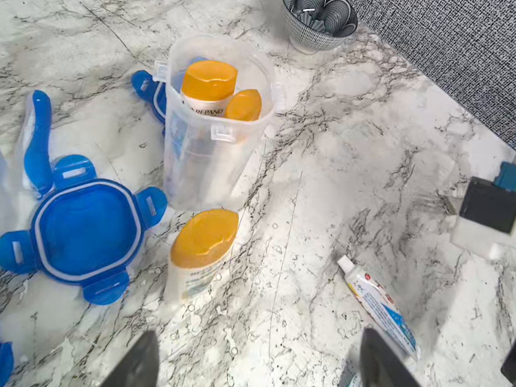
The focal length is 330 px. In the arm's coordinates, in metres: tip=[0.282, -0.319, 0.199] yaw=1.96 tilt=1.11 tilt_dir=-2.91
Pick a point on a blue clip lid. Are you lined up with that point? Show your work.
Blue clip lid: at (82, 242)
Spot straight below the gripper: (177, 383)
Error right in the image ~ -0.088 m
Error up in the image ~ 0.089 m
Image right, in the arm's axes = (cos(yaw), sin(yaw)) = (cos(1.96), sin(1.96)) = (-0.379, 0.925)
Image up, in the arm's axes = (-sin(yaw), cos(yaw)) = (-0.925, -0.379)
Move = error right * image right + error up * image up = -0.088 * (-0.379, 0.925) + 0.089 * (-0.925, -0.379) = (-0.049, -0.115) m
Goal = tip + move = (0.282, -0.319) + (-0.049, -0.115) = (0.233, -0.434) m
Distance to move = sqrt((-0.049)**2 + (-0.115)**2) = 0.125 m
Lined up (within 0.02 m)? 0.125 >= 0.02, so no
